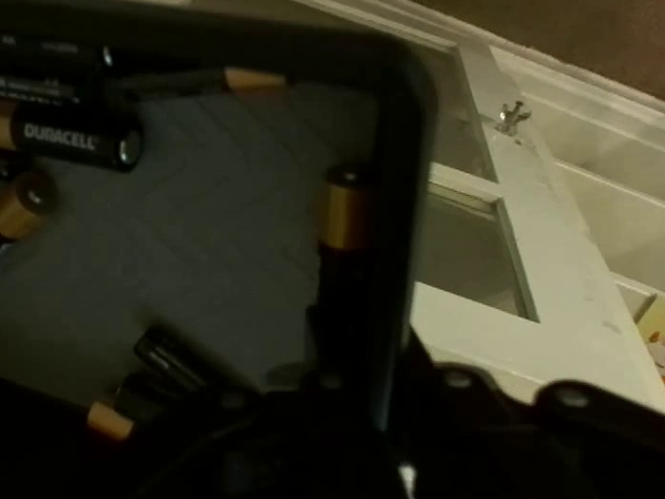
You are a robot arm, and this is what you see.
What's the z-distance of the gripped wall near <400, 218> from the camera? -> 12.1 centimeters.
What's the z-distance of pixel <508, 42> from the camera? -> 121.6 centimeters.
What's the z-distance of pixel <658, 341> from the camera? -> 69.3 centimeters.
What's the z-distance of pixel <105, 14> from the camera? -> 11.8 centimeters.
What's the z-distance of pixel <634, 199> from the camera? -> 93.4 centimeters.
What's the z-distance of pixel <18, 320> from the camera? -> 22.7 centimeters.
